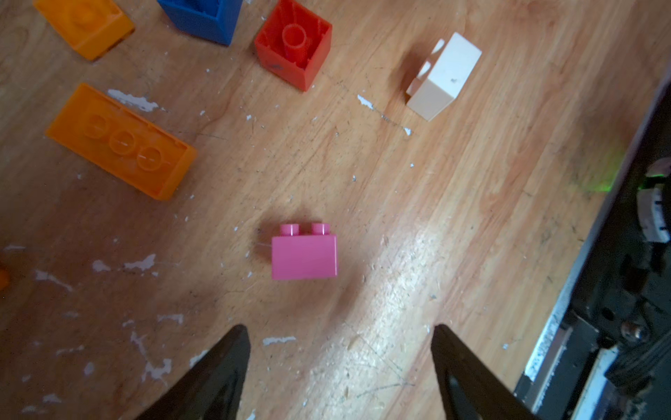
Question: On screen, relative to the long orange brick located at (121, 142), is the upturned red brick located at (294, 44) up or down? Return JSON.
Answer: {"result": "up"}

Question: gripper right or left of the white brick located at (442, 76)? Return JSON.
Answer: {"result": "left"}

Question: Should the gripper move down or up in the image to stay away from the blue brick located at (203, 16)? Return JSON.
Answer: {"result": "down"}

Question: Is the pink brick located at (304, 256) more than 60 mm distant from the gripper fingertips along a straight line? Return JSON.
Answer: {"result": false}

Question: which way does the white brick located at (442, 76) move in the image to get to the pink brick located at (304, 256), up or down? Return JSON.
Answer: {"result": "down"}

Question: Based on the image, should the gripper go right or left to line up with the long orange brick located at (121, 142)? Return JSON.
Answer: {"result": "left"}

